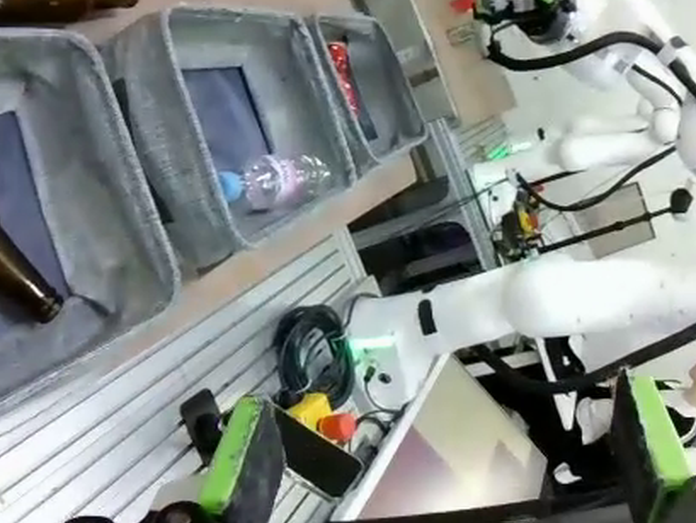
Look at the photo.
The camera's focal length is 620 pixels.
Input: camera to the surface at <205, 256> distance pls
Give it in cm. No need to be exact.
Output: Approximately 52 cm.
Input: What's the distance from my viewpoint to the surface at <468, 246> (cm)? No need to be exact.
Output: Approximately 234 cm.
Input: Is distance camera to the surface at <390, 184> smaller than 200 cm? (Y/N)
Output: Y.
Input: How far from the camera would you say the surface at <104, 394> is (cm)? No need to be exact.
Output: Approximately 62 cm.
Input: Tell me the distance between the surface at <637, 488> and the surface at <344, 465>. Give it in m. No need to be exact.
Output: Approximately 0.60 m.
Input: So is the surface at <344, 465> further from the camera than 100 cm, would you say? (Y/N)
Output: N.
